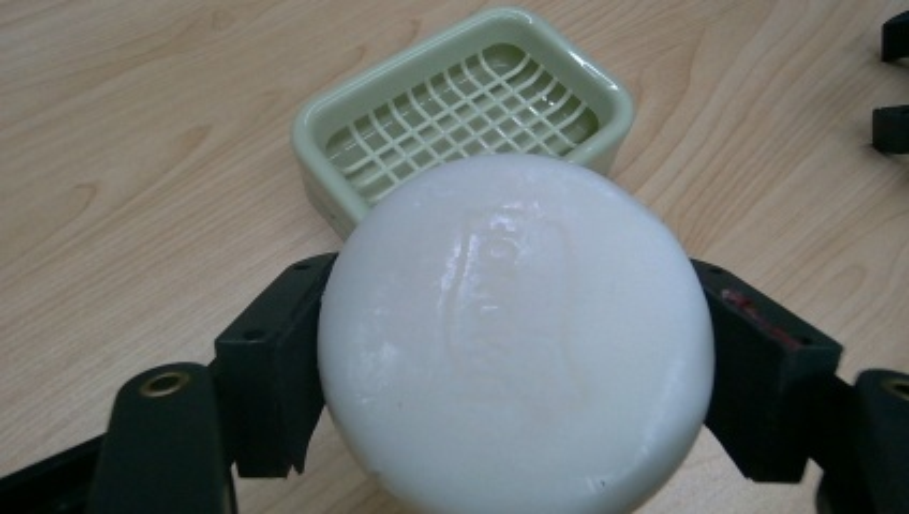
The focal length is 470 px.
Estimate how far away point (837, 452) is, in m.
0.062
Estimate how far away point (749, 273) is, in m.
0.192
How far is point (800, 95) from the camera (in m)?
0.238
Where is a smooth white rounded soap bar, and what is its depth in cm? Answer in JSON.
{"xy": [515, 337], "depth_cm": 6.7}
